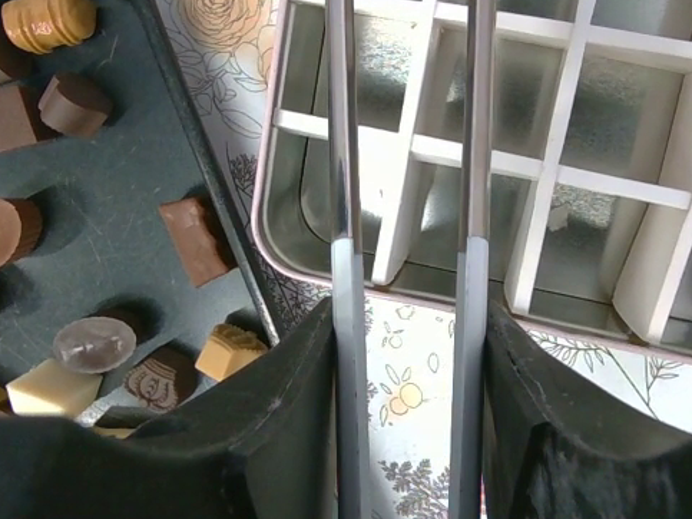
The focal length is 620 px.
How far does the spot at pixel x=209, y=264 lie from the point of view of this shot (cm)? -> 25.1
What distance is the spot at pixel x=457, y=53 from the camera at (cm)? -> 22.7
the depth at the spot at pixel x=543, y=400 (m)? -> 0.082
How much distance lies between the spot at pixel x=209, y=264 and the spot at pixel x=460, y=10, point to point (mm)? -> 136
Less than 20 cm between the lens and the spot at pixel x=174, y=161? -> No
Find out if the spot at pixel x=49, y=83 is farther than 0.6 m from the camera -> No
